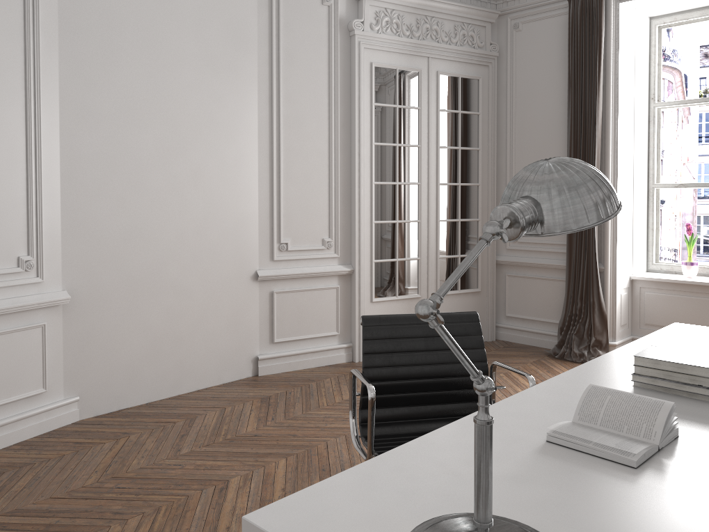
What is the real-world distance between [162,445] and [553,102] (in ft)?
14.0

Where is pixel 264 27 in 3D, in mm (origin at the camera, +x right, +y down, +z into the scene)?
(-699, -1837, 4619)

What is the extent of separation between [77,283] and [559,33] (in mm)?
4446

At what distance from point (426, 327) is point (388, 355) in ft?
0.60

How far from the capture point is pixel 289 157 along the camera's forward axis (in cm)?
483

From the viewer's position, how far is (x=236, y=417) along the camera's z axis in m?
3.95

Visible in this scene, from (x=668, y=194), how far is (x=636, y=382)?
6873mm

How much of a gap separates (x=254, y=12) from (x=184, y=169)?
4.46ft

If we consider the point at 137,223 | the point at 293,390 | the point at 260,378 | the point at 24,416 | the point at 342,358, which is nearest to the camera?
the point at 24,416

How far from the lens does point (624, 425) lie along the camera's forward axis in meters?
1.62

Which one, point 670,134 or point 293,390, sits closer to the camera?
point 293,390

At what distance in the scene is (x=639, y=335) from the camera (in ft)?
18.0

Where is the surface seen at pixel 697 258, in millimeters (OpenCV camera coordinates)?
(4405, -97, 7919)

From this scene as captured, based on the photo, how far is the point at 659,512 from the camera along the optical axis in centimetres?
126

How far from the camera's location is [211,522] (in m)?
2.70

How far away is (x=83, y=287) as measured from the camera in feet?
12.6

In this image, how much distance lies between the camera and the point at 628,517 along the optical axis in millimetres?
1236

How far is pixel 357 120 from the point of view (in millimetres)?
5034

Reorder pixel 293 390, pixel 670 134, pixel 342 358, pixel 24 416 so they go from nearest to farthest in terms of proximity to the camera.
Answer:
pixel 24 416
pixel 293 390
pixel 342 358
pixel 670 134

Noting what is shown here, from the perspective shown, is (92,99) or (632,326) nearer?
(92,99)

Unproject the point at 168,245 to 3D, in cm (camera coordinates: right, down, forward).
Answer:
(-128, -14, 422)

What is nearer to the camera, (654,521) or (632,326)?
(654,521)

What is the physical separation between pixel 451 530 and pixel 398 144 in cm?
441
